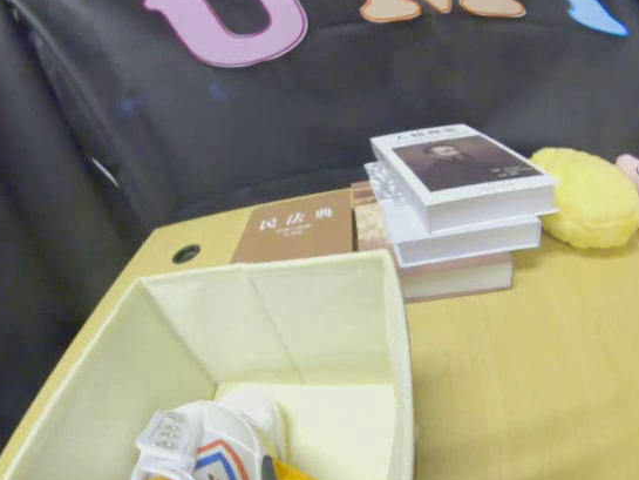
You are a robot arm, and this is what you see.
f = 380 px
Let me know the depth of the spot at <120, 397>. Approximately 0.215 m.
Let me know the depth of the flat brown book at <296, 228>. Approximately 0.579 m.
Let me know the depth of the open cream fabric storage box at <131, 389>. Approximately 0.228 m.
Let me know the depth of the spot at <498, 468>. Approximately 0.231 m.
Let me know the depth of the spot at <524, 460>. Approximately 0.230 m.
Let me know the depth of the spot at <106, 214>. Approximately 0.861 m.
